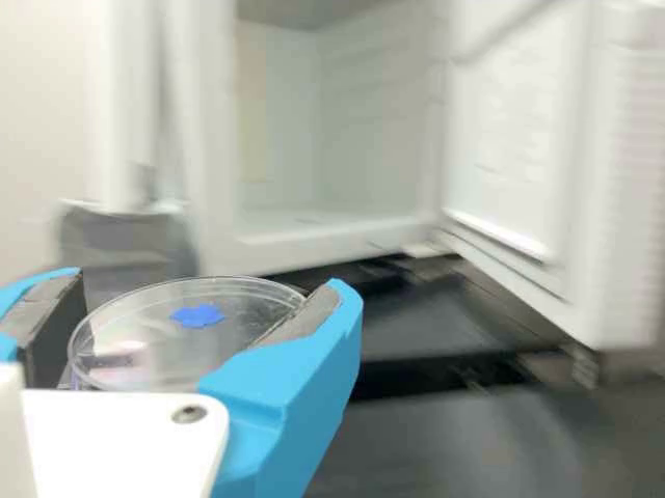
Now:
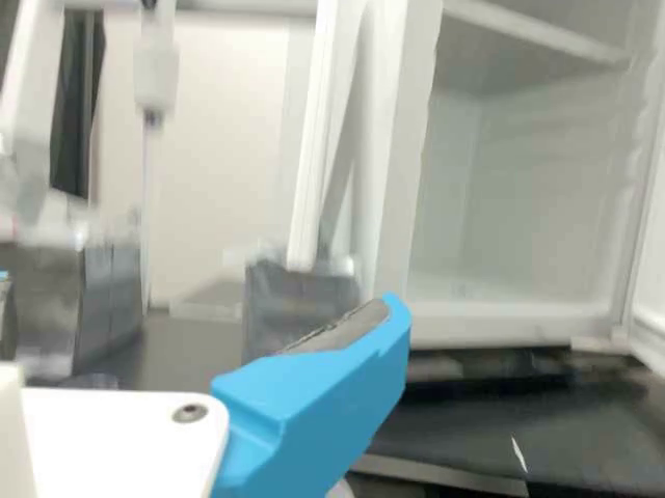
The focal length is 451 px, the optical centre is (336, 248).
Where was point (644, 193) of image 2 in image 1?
[445, 108]
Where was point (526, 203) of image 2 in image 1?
[359, 131]
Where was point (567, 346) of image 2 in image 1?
[398, 253]
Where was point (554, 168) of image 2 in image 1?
[377, 94]
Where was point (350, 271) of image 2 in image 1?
[171, 210]
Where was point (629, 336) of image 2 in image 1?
[446, 235]
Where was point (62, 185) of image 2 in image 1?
out of view
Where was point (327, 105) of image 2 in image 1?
[113, 37]
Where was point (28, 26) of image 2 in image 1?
out of view
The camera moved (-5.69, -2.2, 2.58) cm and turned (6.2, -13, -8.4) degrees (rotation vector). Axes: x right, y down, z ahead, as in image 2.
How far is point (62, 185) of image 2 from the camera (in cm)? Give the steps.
Match in image 1: out of view, so can't triangulate
Estimated depth ≈ 129.6 cm
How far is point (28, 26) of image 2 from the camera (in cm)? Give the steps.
Match in image 1: out of view, so can't triangulate
Estimated depth ≈ 41.2 cm
